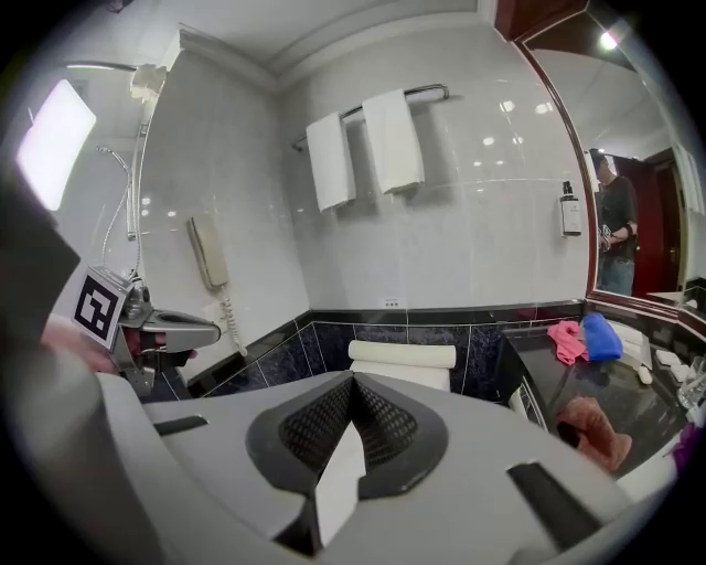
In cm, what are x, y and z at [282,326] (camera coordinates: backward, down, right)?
(-63.6, 16.0, -28.8)

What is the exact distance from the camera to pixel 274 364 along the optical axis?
0.577 metres

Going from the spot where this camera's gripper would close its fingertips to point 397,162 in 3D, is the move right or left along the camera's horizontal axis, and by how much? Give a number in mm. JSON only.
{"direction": "right", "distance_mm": 127}

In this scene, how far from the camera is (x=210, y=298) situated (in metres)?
0.392

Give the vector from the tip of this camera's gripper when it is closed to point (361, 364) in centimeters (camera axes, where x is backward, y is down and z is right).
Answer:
(-52.9, 26.2, 3.6)

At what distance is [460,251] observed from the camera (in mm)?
465

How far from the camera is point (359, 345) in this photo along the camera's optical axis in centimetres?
65.9

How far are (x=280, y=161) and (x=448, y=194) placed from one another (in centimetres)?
72.5

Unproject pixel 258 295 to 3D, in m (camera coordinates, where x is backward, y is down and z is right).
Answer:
(-0.551, 0.031, -0.343)

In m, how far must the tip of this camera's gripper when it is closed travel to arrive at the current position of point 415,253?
0.497

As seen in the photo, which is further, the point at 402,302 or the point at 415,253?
the point at 402,302

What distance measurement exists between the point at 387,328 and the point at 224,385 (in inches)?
23.82

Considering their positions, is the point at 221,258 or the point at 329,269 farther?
the point at 329,269

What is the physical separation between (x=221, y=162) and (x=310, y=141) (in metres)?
0.322

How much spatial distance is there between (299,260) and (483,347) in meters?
0.833

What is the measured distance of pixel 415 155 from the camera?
0.364 m

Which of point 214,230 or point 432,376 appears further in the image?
point 432,376

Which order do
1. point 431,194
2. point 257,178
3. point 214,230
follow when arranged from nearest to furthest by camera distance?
point 214,230 → point 431,194 → point 257,178

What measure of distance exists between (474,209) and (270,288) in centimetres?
75.0

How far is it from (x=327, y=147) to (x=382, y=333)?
72.0 cm

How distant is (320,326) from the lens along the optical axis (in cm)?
79.1

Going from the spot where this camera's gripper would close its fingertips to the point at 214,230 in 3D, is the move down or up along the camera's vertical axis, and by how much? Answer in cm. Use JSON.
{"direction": "up", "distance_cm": 20.7}

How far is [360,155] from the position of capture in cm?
50.6

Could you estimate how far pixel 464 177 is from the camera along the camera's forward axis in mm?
398

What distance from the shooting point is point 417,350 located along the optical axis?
1.835 ft

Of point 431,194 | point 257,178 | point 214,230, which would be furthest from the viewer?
point 257,178

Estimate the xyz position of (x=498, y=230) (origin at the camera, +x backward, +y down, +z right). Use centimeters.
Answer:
(-39.8, -17.1, 43.6)
